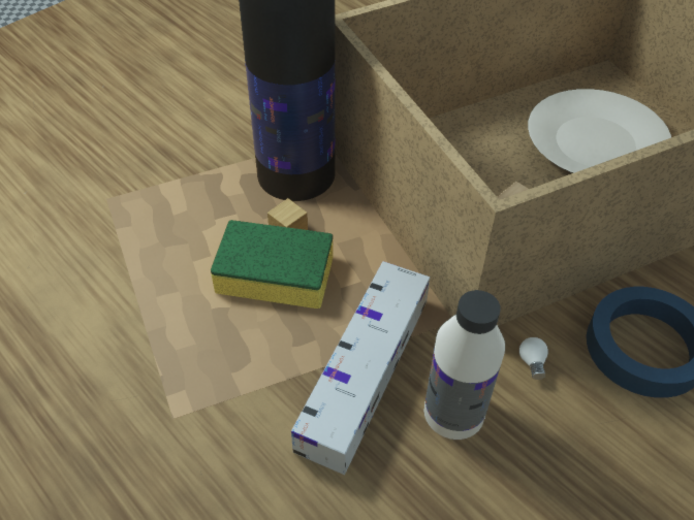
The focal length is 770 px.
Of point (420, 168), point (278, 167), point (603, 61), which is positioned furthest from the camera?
point (603, 61)

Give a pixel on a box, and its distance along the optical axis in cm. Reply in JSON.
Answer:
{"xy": [360, 368], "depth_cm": 65.7}

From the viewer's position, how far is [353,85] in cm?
77.0

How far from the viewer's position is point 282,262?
73.6 cm

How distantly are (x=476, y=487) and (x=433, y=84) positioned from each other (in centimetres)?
46.5

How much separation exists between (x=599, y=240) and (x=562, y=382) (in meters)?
0.131

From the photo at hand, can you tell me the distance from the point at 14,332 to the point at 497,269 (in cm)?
45.3

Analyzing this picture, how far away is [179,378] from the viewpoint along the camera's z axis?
27.29 inches

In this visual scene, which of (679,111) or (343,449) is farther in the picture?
(679,111)

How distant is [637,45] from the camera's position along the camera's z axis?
3.120ft

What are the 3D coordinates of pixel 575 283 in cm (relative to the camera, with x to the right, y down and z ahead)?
(21.7, 2.2, 74.5)

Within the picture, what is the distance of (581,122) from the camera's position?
3.012 ft

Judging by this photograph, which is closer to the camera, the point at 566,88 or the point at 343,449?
the point at 343,449

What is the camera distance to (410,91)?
34.70 inches

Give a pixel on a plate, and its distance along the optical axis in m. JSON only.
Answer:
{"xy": [592, 127], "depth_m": 0.912}

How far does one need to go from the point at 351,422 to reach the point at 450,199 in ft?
0.669

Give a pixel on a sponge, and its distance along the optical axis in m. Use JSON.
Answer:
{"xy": [273, 263], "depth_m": 0.735}

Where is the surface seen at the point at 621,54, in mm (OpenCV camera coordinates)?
(342, -257, 981)

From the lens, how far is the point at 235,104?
3.107 ft

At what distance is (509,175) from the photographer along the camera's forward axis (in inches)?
34.02
